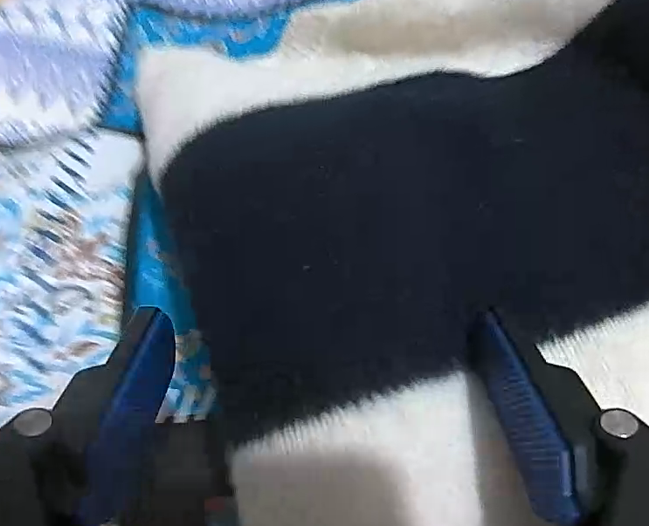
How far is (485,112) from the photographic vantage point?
5.28 inches

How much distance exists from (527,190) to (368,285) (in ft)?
0.151

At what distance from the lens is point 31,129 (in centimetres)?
23.9

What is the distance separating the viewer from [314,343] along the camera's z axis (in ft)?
0.350

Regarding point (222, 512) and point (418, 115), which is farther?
point (222, 512)

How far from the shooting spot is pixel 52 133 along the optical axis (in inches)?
9.46

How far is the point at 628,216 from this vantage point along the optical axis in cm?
11.6

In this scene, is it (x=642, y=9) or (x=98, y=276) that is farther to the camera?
(x=98, y=276)

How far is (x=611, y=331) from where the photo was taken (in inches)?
4.15

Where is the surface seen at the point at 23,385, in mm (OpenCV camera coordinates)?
(-105, 47, 165)

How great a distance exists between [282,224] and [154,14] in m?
0.240

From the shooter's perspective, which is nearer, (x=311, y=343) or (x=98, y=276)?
(x=311, y=343)

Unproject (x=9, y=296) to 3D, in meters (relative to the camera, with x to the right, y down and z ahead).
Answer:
(-0.114, 0.016, 0.171)

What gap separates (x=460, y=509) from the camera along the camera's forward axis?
88 millimetres

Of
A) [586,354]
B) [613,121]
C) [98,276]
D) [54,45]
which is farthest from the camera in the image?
[54,45]

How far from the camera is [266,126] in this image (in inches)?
5.53

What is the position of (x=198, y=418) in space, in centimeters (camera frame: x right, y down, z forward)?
(-4.3, 5.4, 17.7)

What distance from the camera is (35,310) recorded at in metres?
0.174

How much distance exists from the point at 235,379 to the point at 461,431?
47 mm

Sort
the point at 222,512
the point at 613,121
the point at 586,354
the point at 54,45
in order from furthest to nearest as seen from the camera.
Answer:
1. the point at 54,45
2. the point at 222,512
3. the point at 613,121
4. the point at 586,354

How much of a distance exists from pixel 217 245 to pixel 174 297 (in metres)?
0.076

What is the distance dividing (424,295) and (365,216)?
2.3 centimetres

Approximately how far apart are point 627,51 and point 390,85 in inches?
2.97
